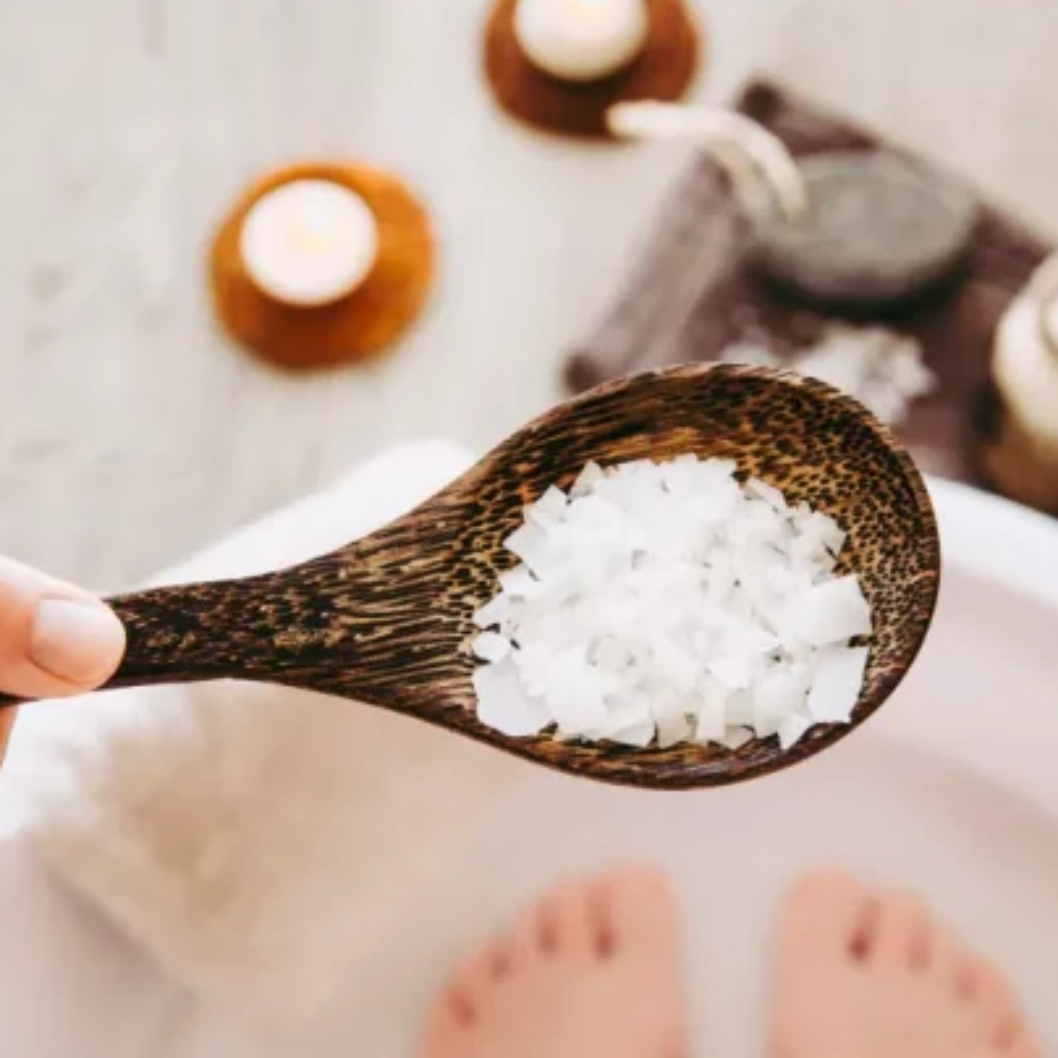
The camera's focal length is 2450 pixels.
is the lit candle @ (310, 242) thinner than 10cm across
Yes
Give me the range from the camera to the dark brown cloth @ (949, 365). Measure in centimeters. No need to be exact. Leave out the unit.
89
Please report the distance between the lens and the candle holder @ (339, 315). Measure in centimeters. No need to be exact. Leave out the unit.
93
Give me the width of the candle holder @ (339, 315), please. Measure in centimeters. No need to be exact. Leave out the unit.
9
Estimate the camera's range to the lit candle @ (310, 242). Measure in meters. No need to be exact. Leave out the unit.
0.91
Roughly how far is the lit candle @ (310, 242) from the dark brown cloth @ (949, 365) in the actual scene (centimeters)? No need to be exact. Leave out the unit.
24
